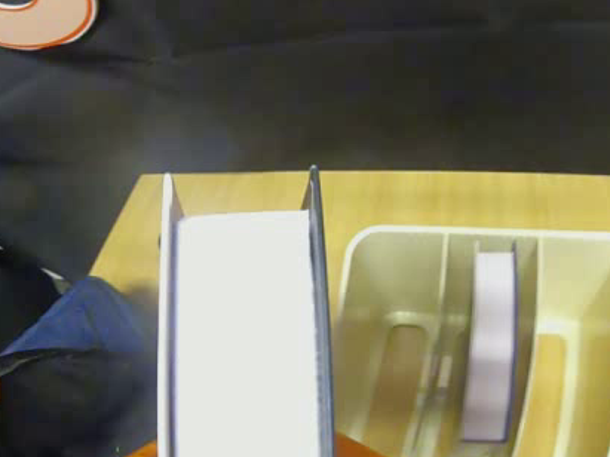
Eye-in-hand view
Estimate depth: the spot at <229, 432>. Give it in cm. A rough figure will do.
Approximately 10 centimeters.
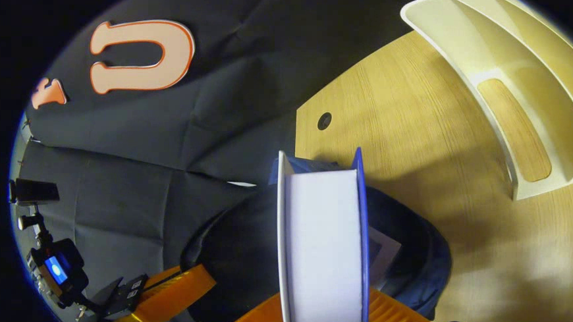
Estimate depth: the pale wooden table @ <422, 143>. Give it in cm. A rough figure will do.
Approximately 29 centimeters.
